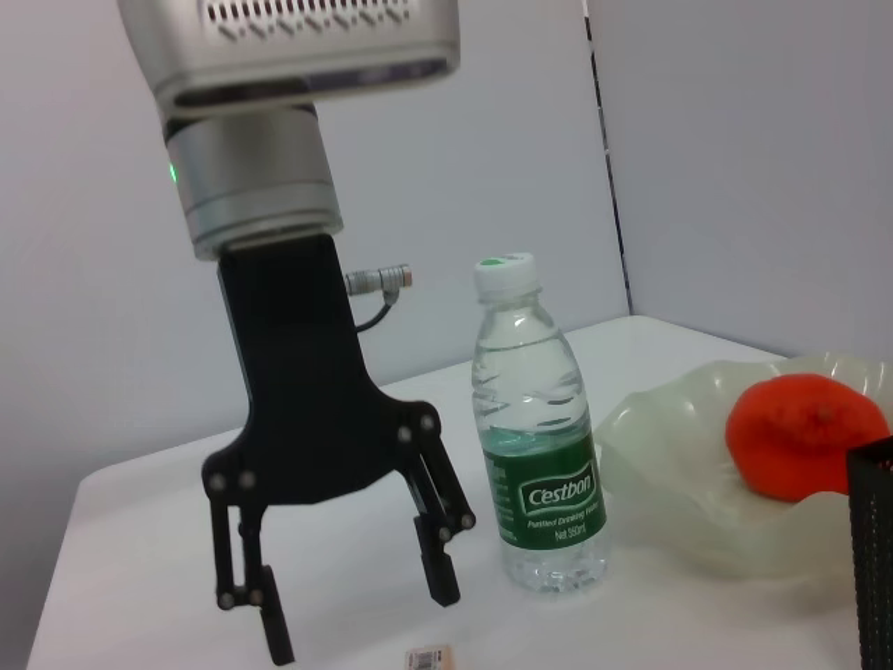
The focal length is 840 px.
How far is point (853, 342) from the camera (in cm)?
65.9
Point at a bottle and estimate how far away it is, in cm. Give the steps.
Pixel: (532, 411)
Opposite edges: (501, 257), (566, 590)
Apparent size = sqrt((566 - 501)^2 + (590 - 257)^2) = 339 px
Physical size ≈ 18.0 cm
Distance = focal length * physical size / apparent size = 840 * 18.0 / 339 = 44.6 cm
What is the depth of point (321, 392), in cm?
33.2
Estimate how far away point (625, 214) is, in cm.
92.4
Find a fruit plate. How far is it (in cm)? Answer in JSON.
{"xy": [748, 533], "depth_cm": 39.5}
